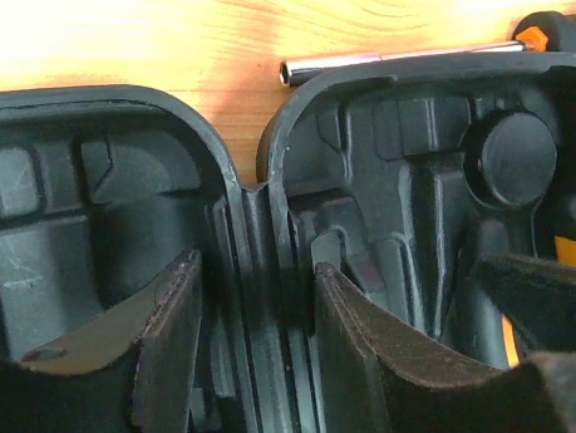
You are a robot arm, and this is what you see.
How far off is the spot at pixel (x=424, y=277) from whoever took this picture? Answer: About 184 mm
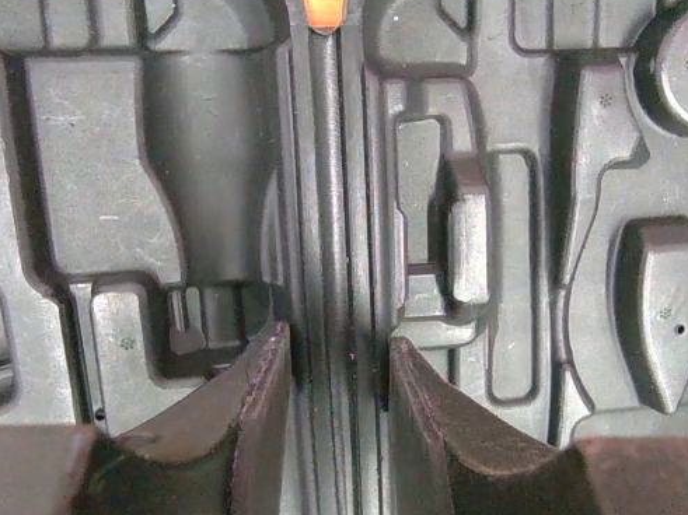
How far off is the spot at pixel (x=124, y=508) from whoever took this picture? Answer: About 38 mm
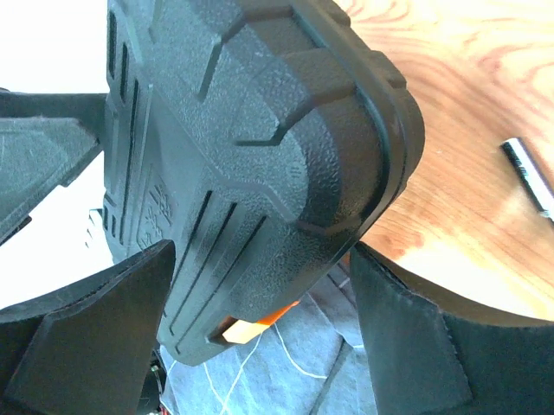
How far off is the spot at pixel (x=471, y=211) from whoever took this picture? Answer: About 160 mm
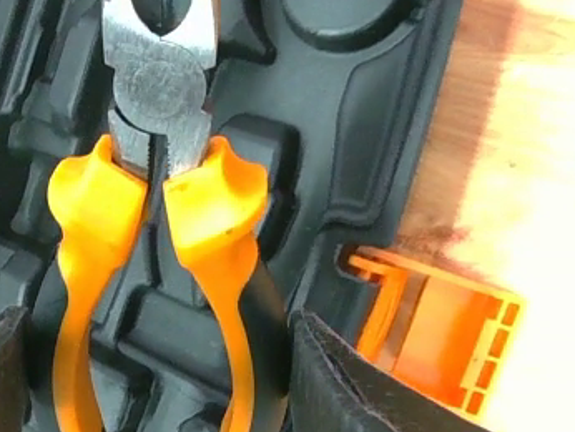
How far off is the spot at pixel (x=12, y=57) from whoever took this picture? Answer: About 210 mm
